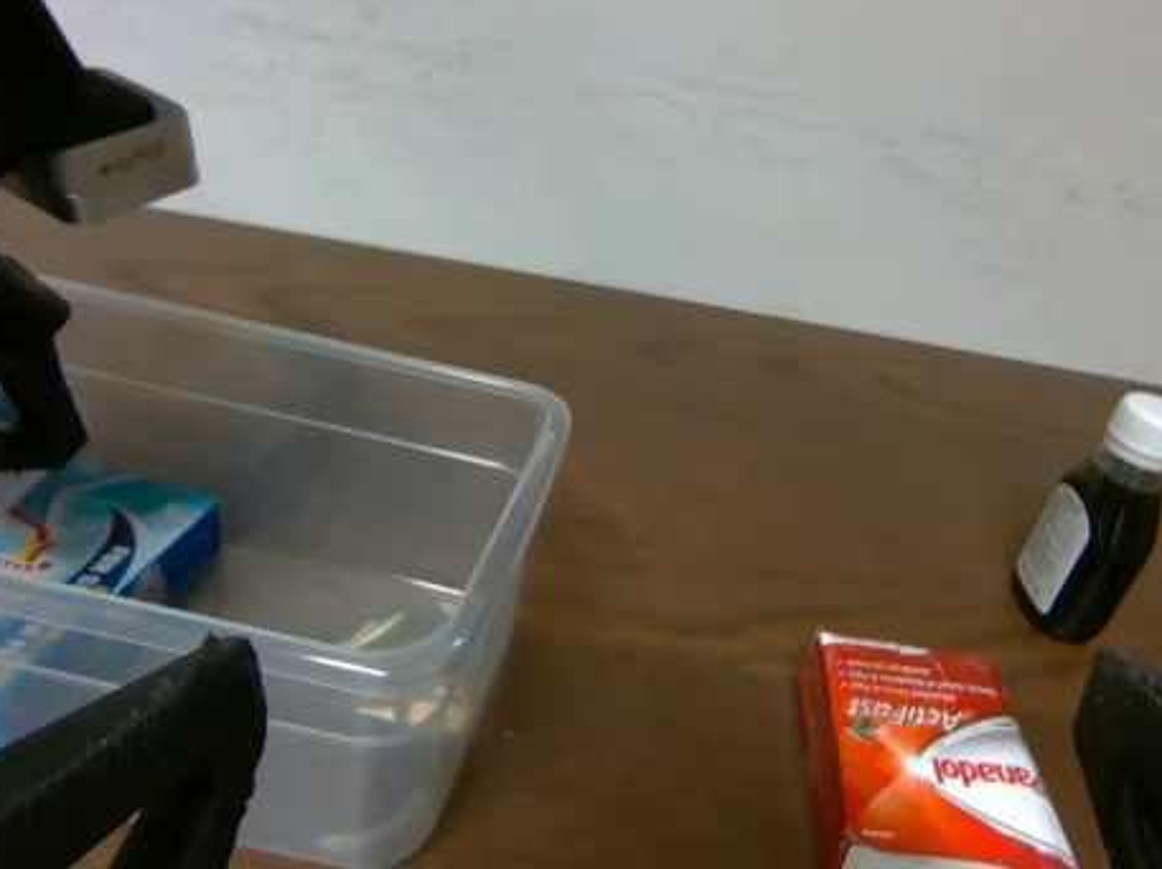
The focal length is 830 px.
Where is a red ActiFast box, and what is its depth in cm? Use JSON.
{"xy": [926, 788], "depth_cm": 24.7}
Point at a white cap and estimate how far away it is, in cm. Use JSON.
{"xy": [1153, 425], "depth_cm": 32.6}
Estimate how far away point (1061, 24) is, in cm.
51.4
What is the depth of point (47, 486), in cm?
29.0
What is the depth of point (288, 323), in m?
0.484
